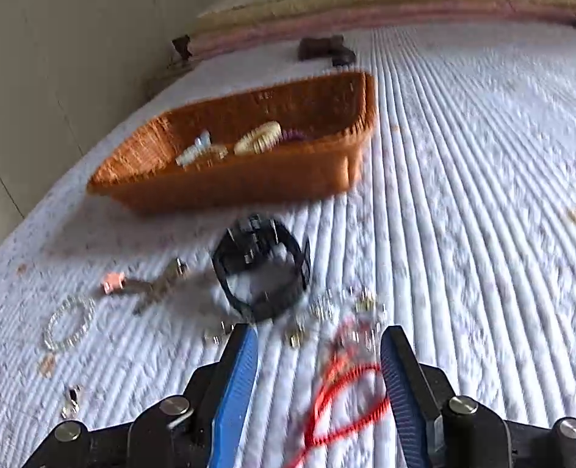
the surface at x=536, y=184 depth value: 0.267 m
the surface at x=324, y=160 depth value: 0.276 m
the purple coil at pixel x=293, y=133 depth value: 0.376 m
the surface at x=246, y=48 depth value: 1.134 m
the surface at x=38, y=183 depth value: 1.194 m
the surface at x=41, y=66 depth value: 1.152 m
